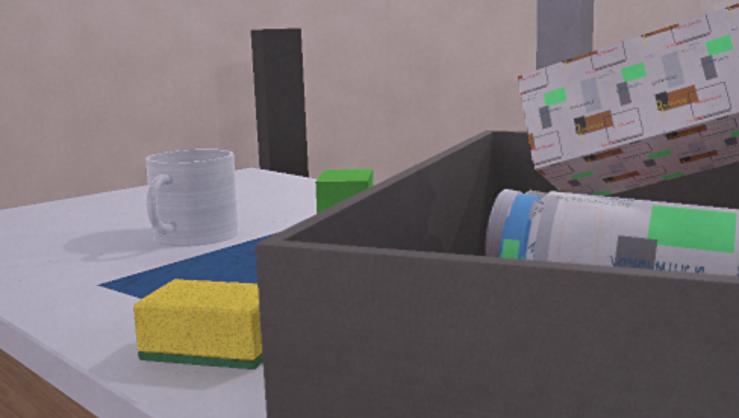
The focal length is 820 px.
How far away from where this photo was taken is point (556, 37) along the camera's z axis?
2.274 m

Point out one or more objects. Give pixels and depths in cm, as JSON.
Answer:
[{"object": "sponge", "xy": [200, 324], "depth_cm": 53.4}, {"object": "box", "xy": [679, 99], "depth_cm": 48.5}, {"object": "mug", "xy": [193, 197], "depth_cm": 83.1}]

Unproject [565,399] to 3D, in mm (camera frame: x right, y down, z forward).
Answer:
(79, 77, 330)

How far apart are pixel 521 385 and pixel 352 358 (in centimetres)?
7.6

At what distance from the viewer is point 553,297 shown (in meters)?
0.323

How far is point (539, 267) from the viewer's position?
32.3cm

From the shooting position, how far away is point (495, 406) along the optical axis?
343mm

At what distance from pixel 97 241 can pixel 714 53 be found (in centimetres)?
64.1

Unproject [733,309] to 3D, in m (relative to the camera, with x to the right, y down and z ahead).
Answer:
(0.133, 0.037, 0.297)

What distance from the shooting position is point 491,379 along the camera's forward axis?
0.341 meters

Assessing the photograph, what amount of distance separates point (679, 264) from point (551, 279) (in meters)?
0.126

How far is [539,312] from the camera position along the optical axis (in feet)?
1.072

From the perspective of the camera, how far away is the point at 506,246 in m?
0.450

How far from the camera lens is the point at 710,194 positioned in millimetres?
660
